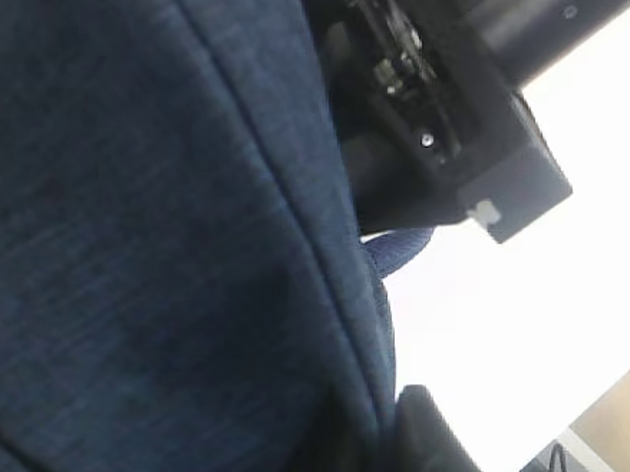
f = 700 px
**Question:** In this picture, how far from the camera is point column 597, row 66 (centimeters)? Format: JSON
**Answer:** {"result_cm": 35.2}

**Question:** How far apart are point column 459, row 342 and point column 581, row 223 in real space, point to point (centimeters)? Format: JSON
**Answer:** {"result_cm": 9.1}

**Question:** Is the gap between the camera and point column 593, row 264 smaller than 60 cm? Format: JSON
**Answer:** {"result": true}

